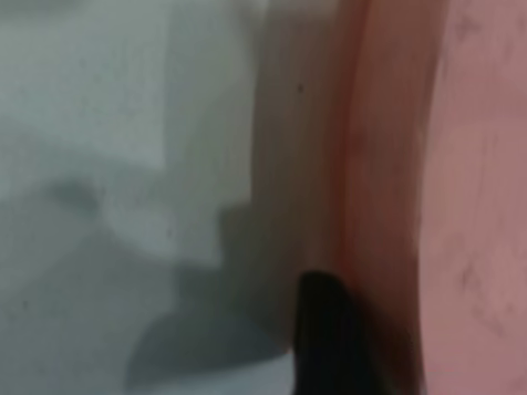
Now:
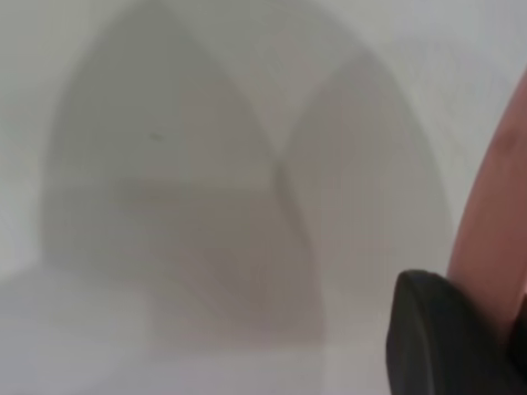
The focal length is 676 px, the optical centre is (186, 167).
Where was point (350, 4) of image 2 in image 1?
out of view
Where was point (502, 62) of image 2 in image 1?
out of view
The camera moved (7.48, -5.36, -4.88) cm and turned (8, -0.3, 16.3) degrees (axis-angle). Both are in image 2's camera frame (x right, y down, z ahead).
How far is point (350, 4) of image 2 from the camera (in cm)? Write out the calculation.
Same point in image 1: out of view, so can't triangulate
Estimated depth ≈ 27.8 cm
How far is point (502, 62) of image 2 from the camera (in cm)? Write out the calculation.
Same point in image 1: out of view, so can't triangulate
Estimated depth ≈ 34.9 cm
